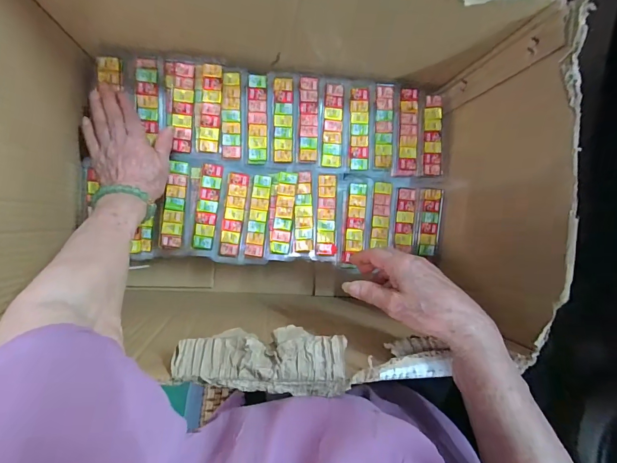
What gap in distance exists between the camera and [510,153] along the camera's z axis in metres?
0.409

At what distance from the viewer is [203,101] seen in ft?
1.592

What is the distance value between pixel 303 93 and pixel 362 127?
0.326 feet

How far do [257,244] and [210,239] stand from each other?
2.66 inches

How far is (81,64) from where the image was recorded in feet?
1.477

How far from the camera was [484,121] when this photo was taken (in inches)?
17.91

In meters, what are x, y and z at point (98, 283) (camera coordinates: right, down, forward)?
(-0.170, 0.042, 0.282)

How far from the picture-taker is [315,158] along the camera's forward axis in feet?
1.710

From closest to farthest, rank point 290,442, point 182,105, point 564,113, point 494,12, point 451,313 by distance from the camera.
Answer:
point 290,442 → point 451,313 → point 564,113 → point 494,12 → point 182,105

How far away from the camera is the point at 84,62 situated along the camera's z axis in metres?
0.458

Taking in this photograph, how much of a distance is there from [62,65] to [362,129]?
1.285ft

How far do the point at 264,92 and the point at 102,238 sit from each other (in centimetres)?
30.5

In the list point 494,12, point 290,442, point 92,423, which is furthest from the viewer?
point 494,12

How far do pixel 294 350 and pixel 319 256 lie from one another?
0.235m

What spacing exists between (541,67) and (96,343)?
46.9 cm

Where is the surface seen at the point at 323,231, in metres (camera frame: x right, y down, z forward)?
(0.023, 0.000, 0.524)

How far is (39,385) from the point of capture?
6.63 inches

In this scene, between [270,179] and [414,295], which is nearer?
[414,295]

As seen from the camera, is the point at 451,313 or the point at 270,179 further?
the point at 270,179

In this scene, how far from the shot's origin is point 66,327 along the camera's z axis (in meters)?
0.219

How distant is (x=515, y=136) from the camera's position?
1.319 feet

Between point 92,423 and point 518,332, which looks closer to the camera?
point 92,423

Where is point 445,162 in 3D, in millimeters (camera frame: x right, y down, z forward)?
(210, -106, 533)
